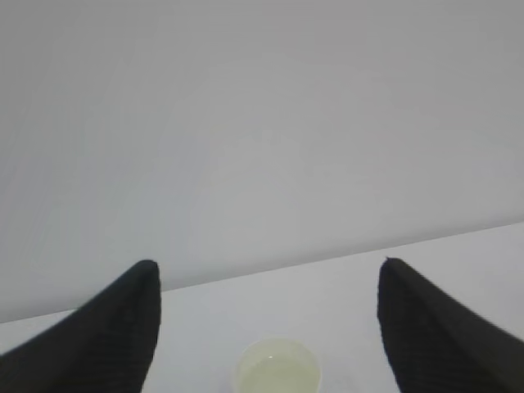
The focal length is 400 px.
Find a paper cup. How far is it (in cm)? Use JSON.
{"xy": [277, 367], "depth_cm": 33.9}
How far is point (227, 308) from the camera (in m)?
0.504
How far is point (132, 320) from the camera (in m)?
0.092
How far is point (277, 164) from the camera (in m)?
0.514
